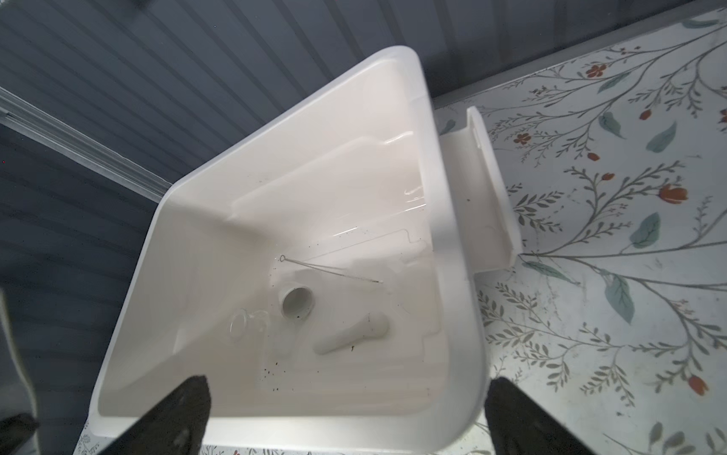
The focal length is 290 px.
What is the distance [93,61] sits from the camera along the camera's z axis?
1.435 ft

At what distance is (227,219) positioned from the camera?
36.5cm

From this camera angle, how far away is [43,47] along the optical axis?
42.2cm

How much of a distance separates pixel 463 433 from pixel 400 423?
0.024 m

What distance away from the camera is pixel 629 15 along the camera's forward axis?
1.085 feet

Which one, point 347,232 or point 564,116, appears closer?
point 564,116

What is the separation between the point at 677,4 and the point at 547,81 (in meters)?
0.135

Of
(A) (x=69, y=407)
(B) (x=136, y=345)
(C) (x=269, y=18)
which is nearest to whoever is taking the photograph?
(B) (x=136, y=345)

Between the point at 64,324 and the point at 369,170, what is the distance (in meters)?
0.730

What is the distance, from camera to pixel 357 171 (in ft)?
1.006

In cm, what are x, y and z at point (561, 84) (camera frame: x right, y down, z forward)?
(21.5, -14.6, 32.6)

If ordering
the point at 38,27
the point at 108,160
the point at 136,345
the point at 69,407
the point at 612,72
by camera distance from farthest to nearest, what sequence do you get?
the point at 108,160, the point at 69,407, the point at 38,27, the point at 612,72, the point at 136,345

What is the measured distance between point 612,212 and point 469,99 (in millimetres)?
205

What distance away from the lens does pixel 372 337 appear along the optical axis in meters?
0.317

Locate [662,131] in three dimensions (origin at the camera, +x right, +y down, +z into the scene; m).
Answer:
(0.256, -0.077, 0.263)

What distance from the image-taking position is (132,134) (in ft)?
1.930

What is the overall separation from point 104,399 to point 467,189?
0.330 meters

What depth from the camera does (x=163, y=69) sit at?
0.443 metres

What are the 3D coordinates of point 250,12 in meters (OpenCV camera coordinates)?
(-0.144, -0.256, 0.356)

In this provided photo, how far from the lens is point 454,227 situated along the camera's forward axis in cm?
13.4

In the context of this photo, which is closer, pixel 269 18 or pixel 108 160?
pixel 269 18

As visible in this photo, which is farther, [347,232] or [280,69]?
[280,69]

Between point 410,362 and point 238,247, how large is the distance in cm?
26.3
